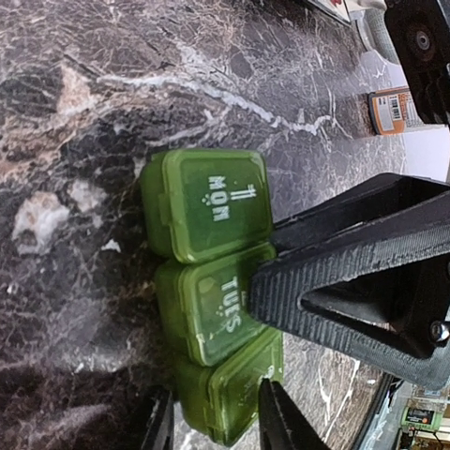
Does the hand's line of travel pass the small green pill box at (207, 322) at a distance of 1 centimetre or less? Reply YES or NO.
NO.
